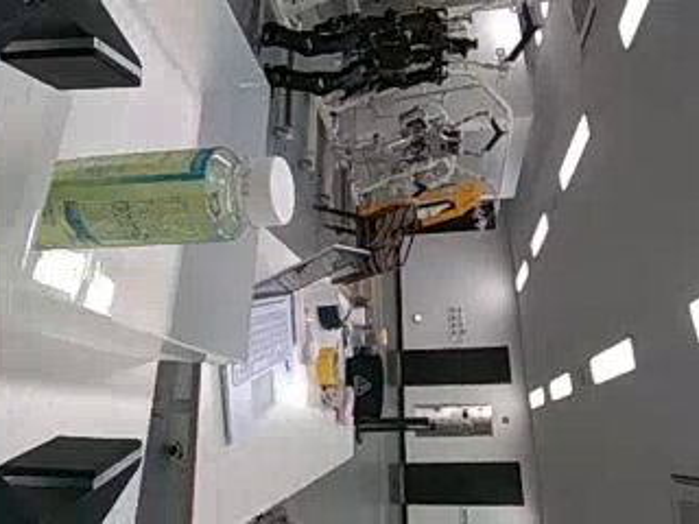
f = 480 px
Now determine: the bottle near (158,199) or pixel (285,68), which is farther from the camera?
pixel (285,68)

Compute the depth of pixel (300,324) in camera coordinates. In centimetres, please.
125 cm

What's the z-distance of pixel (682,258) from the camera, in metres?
3.21 m

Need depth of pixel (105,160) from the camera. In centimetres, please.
28 cm

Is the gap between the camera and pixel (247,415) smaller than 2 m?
yes

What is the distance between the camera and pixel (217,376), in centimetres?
81 cm

